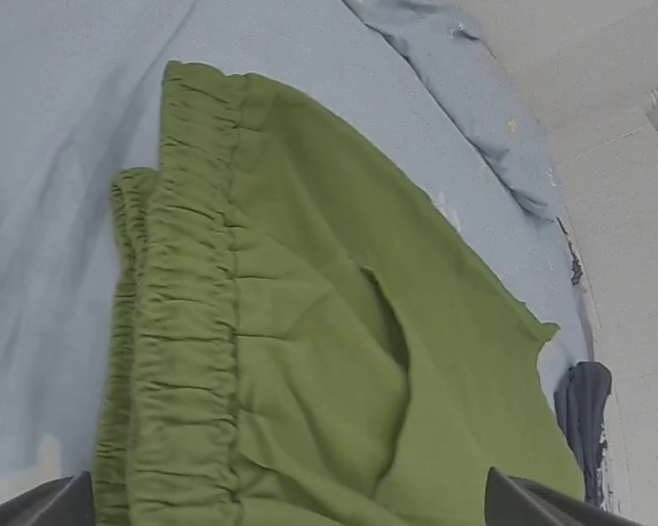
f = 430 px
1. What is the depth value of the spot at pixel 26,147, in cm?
About 12.4 centimeters from the camera.
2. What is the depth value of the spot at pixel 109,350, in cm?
It's roughly 12.2 centimeters from the lens.
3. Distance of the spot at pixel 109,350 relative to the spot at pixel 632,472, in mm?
I'd say 1047 millimeters.
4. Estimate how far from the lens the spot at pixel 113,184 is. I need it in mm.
The camera is 141 millimeters from the spot at pixel 113,184.
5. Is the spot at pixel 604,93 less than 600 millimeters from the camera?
no
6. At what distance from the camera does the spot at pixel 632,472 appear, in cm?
I'd say 75.2 centimeters.
